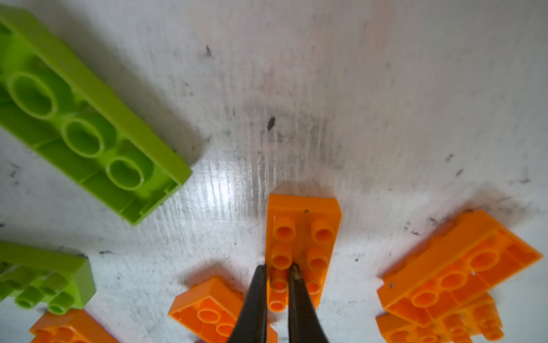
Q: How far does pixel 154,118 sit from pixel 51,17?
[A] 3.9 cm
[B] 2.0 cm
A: [A] 3.9 cm
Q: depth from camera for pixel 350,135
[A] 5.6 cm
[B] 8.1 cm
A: [B] 8.1 cm
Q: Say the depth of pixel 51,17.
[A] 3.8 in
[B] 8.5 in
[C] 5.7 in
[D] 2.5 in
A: [D] 2.5 in
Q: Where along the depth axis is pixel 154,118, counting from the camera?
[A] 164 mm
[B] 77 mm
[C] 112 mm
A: [B] 77 mm
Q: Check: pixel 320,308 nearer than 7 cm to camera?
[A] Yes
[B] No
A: [B] No
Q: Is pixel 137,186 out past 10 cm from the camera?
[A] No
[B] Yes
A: [A] No
